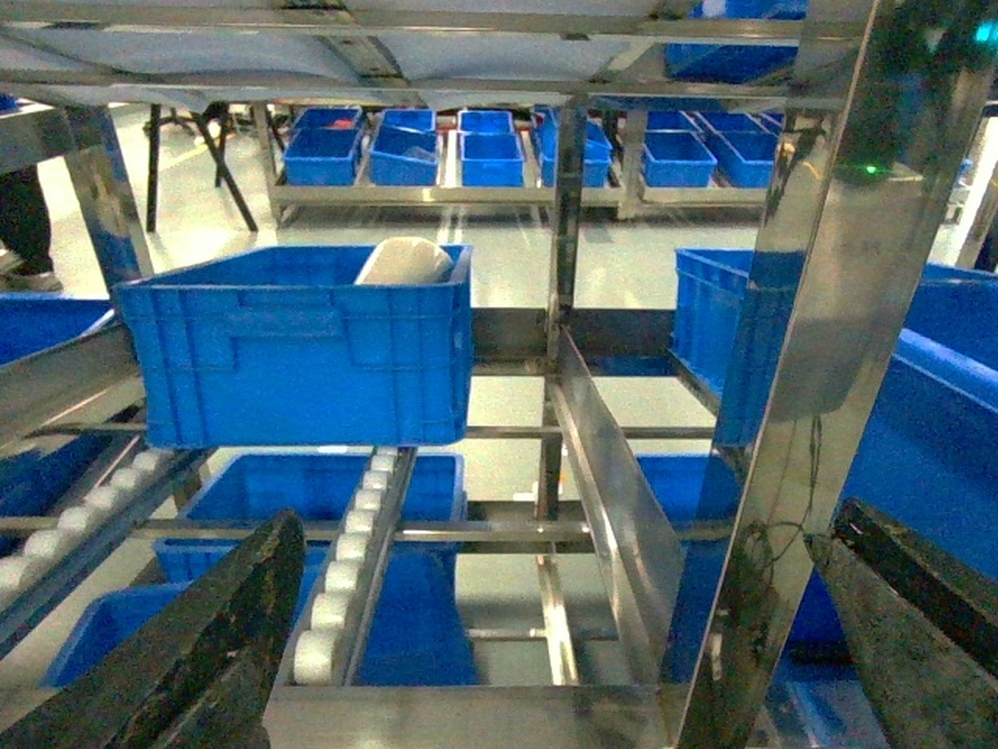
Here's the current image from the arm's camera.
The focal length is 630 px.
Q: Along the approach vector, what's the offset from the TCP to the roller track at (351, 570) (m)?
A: 0.243
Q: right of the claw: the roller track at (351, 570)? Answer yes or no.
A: No
